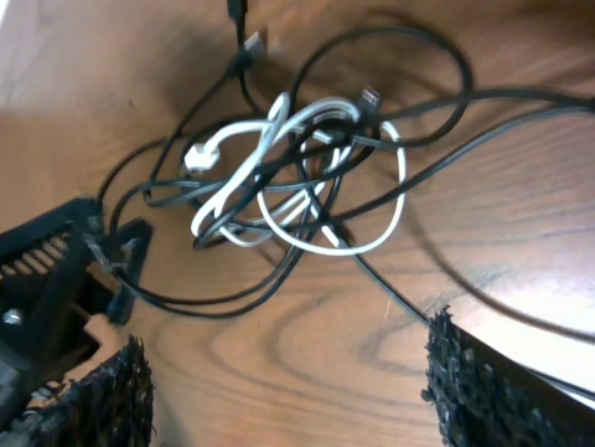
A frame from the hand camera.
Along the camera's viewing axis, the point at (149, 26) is 37 cm out.
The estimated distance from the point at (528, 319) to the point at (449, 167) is 9 cm.
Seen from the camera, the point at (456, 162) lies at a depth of 22 cm.
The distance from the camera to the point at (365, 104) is 24 cm.
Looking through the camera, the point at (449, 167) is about 22 cm away.
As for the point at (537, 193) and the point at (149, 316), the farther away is the point at (149, 316).
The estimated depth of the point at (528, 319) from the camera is 21 cm.
